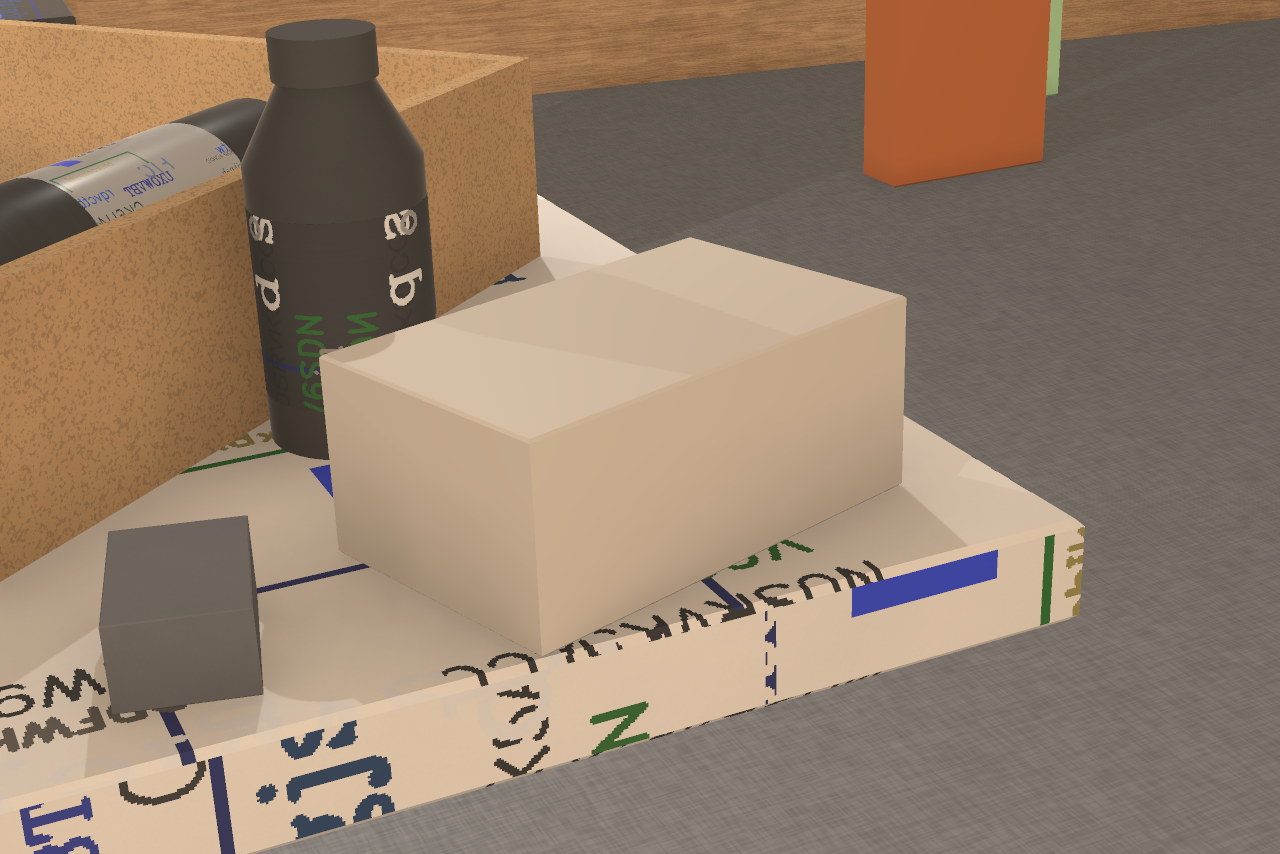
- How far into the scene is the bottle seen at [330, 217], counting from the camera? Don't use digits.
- Twenty inches
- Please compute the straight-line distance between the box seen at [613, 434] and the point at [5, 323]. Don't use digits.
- Six inches
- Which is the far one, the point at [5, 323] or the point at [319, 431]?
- The point at [319, 431]
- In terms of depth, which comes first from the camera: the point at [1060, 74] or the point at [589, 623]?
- The point at [589, 623]
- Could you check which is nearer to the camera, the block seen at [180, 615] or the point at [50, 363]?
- The block seen at [180, 615]
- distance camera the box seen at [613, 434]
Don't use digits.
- Seventeen inches
